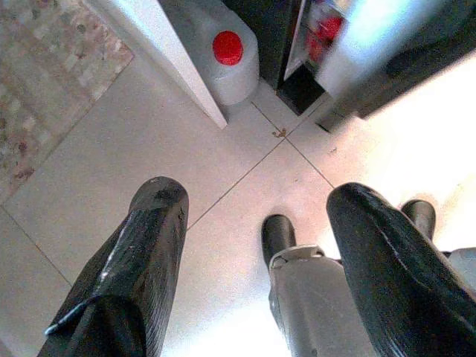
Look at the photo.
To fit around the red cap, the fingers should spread 1.7 inches.
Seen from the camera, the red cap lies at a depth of 17.5 inches.
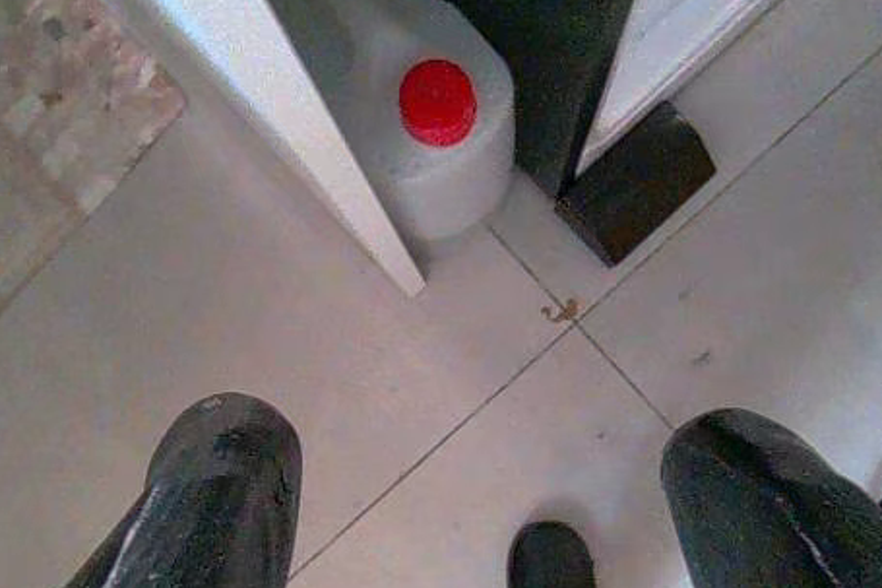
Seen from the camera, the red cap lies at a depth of 17.4 inches.
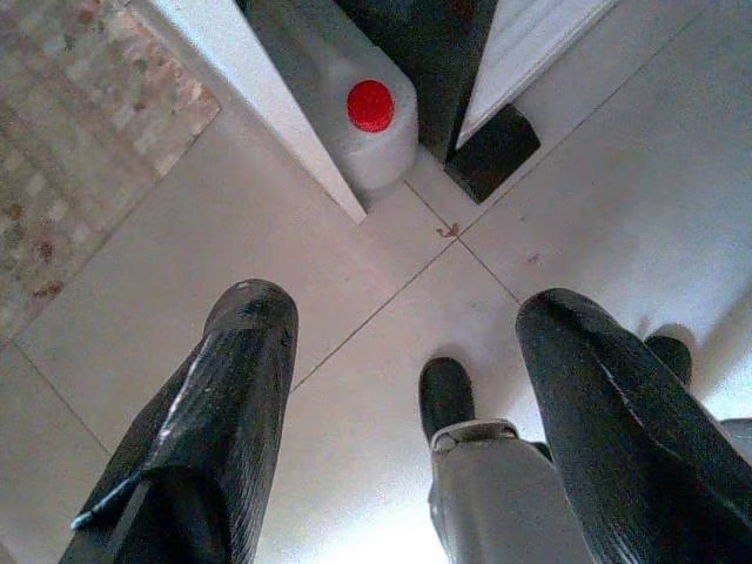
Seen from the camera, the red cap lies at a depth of 17.7 inches.
